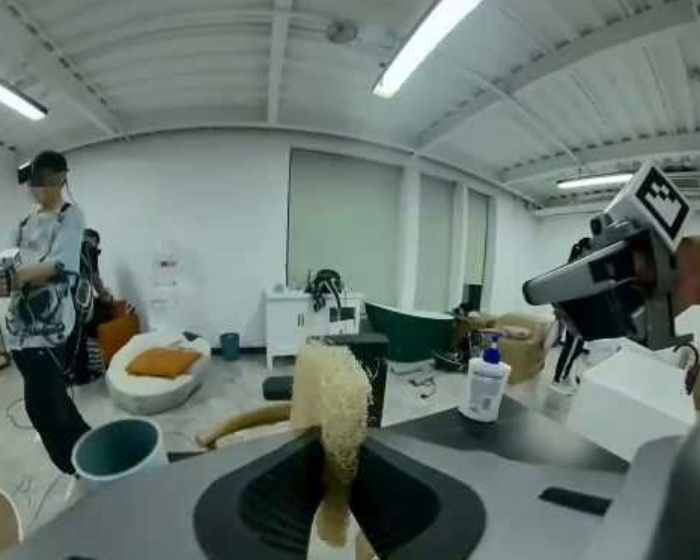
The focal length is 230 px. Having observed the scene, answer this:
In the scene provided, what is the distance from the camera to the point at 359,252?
10.008 ft

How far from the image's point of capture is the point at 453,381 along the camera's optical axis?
2100 mm

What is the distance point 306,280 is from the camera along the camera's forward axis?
110.97 inches

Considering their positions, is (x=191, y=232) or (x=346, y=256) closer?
(x=191, y=232)

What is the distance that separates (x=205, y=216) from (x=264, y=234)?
2.337 ft

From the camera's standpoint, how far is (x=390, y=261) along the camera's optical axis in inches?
126.80

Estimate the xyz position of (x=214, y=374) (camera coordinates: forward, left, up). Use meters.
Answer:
(1.878, 1.335, -0.903)

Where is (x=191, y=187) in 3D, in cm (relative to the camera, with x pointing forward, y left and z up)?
(221.8, 177.1, 112.5)

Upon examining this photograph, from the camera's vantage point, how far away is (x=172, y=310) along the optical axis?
1.902m

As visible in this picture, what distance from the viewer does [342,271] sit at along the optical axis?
2978 mm

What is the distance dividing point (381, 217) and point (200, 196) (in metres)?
2.287

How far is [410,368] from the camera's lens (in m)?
2.424

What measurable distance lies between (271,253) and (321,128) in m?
1.601

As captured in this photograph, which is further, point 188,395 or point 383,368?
point 188,395

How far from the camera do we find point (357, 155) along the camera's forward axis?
2.892m

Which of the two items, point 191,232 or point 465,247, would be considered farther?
point 465,247

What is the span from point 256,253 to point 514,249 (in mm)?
4413

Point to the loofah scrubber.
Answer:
[330, 399]
